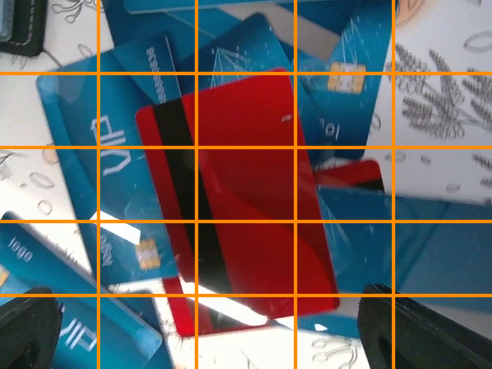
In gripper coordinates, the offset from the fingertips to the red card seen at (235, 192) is 0.3 inches right, 0.8 inches up and 1.3 inches forward.
